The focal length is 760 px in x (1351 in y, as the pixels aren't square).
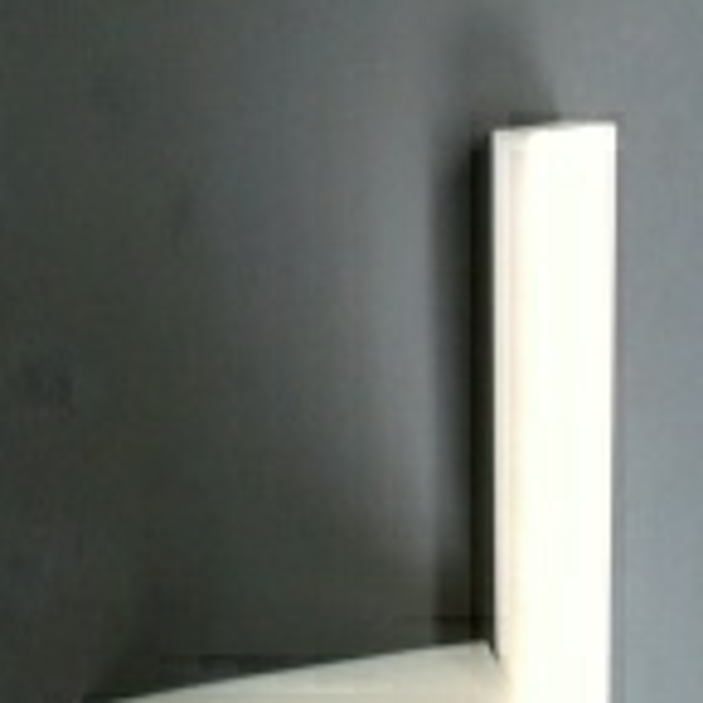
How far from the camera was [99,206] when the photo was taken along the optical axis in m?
0.202

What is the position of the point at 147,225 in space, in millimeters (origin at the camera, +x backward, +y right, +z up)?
(-204, -54, 19)

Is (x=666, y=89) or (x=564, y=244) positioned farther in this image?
(x=666, y=89)

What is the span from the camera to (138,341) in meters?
0.206

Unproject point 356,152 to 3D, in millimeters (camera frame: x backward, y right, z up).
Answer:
(-209, 1, 30)

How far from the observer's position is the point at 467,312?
8.57 inches

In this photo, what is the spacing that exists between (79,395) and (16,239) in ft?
0.091

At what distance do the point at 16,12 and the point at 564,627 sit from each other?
0.165 meters

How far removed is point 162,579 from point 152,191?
0.061 meters

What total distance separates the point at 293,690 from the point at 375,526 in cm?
3.5

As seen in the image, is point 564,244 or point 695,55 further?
point 695,55

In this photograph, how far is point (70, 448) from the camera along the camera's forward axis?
20.6 cm

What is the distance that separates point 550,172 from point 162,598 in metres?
0.122

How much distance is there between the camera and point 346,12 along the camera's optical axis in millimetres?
206

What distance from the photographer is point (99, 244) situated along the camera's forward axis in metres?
0.202

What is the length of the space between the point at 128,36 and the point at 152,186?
22 millimetres

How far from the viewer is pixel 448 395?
0.219 m

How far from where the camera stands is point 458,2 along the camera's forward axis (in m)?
0.210

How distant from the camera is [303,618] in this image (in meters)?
0.220

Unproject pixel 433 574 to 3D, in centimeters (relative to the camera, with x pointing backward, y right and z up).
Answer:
(-22.4, 2.4, -3.7)
